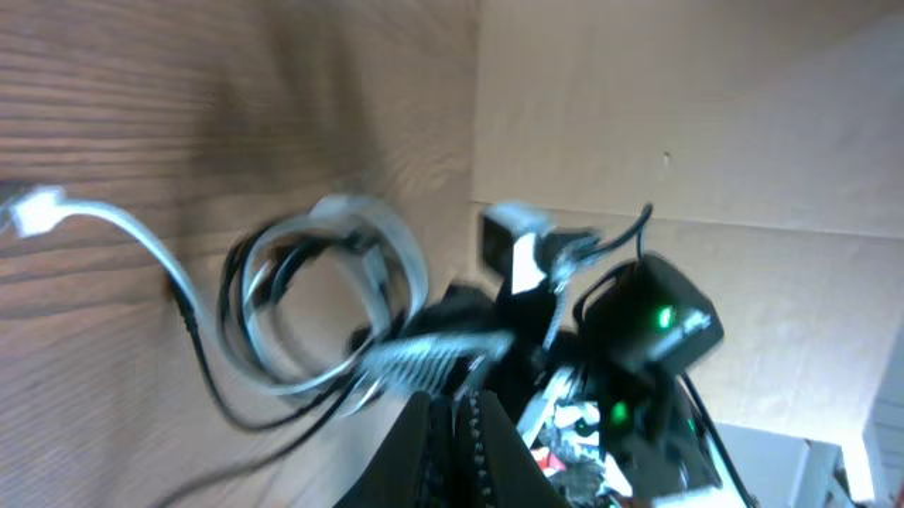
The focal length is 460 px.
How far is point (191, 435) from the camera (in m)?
0.298
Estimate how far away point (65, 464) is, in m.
0.222
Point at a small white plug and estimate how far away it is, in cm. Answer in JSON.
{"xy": [36, 210], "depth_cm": 19.8}
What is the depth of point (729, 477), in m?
0.323
